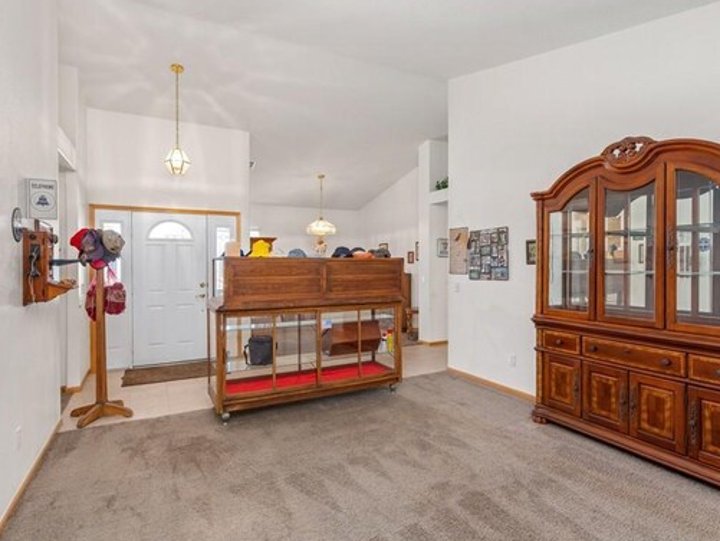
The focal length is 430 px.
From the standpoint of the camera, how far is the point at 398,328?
4608 millimetres

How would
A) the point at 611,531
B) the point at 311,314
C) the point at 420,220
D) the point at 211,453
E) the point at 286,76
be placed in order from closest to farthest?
1. the point at 611,531
2. the point at 211,453
3. the point at 311,314
4. the point at 286,76
5. the point at 420,220

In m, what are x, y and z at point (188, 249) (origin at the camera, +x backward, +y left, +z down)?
(-6.04, 2.36, -0.29)

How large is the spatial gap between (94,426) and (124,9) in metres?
3.59

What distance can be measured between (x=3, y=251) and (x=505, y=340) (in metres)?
4.26

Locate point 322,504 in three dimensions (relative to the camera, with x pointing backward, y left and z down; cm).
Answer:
(-255, 22, 138)

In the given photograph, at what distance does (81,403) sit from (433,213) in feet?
17.6

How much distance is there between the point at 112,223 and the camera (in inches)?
224

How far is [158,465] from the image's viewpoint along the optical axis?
310 centimetres

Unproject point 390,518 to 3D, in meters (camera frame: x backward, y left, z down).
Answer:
(-2.39, -0.17, 1.38)

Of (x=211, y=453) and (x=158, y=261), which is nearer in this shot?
(x=211, y=453)

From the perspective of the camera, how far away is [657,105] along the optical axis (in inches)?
130

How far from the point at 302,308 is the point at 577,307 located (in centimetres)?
242

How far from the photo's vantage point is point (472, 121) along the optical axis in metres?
5.00

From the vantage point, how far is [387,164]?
8614 millimetres

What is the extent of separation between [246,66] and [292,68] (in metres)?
0.50

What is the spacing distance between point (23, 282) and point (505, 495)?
10.7 feet

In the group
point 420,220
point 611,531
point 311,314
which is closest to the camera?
point 611,531

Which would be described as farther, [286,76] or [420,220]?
[420,220]

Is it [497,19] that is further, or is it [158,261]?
[158,261]

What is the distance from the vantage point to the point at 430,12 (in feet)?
11.3

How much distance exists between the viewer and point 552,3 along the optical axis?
324 cm

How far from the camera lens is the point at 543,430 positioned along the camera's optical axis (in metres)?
3.53
